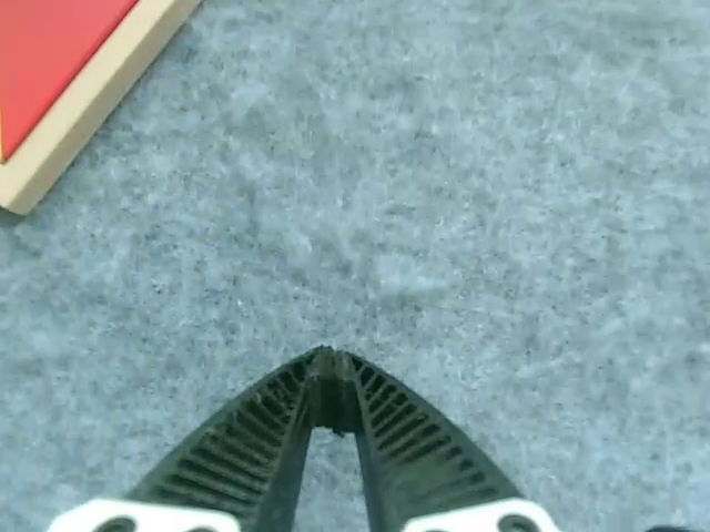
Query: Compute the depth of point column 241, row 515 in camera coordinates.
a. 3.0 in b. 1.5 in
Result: a. 3.0 in
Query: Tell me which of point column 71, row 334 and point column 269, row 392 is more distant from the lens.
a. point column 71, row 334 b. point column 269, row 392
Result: a. point column 71, row 334
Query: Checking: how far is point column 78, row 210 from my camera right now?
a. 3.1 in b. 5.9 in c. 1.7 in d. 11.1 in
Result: b. 5.9 in
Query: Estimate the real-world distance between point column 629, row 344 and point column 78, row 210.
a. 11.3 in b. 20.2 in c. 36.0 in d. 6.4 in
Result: d. 6.4 in
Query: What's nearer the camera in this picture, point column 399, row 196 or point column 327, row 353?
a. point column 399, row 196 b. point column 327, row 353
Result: b. point column 327, row 353
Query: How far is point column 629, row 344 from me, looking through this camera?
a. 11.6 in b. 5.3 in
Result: b. 5.3 in
